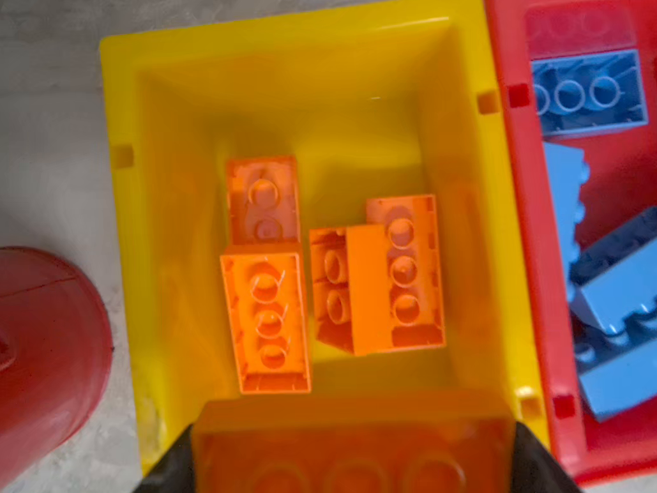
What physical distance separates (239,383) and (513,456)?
12.4 cm

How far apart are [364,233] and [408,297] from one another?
3.3 cm

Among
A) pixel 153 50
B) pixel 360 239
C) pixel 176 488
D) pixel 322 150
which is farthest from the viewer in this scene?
pixel 322 150

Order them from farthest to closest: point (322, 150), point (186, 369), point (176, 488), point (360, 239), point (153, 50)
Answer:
1. point (322, 150)
2. point (360, 239)
3. point (186, 369)
4. point (153, 50)
5. point (176, 488)

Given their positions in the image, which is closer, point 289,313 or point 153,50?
point 153,50

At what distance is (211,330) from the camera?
0.575 feet

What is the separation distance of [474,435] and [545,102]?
145 mm

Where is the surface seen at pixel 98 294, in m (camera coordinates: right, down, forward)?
(-0.108, 0.020, 0.214)

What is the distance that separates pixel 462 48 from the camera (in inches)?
4.99

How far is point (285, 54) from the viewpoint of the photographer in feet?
0.438

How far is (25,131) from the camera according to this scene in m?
0.210

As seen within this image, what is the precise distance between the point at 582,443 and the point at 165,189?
0.489ft

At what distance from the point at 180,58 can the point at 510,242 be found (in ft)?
0.372

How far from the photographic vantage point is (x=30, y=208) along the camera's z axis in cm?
21.3

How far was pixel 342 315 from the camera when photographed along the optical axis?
0.181 metres

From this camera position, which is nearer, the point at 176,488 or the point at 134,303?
the point at 176,488

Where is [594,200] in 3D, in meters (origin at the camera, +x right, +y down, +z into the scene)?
(0.130, -0.021, 0.200)

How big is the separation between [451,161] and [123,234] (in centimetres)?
11.2

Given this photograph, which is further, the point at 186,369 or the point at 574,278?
the point at 574,278

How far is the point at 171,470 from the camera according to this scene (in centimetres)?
8.1

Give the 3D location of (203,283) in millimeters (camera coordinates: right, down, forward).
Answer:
(-48, 12, 172)

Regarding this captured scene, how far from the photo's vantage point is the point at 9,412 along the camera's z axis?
0.157m

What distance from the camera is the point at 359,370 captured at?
0.210 metres
